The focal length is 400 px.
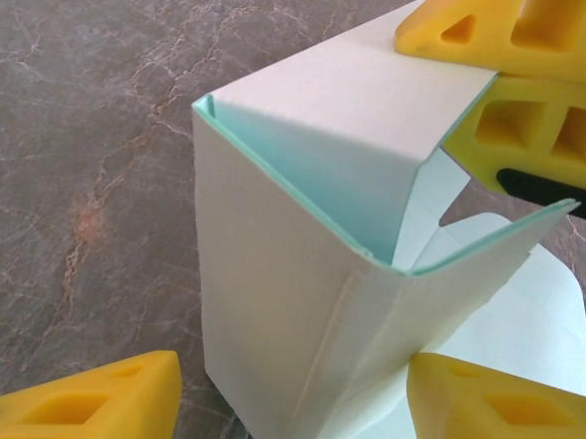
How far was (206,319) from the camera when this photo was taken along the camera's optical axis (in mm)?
103

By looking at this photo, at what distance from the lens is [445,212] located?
9.21 inches

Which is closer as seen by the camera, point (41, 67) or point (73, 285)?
point (73, 285)

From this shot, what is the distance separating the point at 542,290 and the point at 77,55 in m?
0.276

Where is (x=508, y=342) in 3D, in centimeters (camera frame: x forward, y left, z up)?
(19.7, -10.8, -6.2)

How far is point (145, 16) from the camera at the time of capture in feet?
0.715

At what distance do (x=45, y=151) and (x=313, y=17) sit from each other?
0.217 m

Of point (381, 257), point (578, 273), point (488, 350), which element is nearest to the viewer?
point (381, 257)

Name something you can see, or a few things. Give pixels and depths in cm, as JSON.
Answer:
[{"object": "box", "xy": [284, 283], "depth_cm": 6.6}]

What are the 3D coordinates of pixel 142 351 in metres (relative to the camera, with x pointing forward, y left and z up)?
(0.130, 0.050, -0.044)

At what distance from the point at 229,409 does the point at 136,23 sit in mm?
198

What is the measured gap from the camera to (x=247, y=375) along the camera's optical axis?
9.9cm

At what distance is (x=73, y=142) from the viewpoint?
0.525 feet

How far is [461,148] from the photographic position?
0.085 m

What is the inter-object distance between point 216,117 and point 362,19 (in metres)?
0.303

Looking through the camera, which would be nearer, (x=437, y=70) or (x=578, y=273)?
(x=437, y=70)

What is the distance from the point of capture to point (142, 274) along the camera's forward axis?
144mm

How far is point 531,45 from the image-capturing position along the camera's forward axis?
7.2 cm
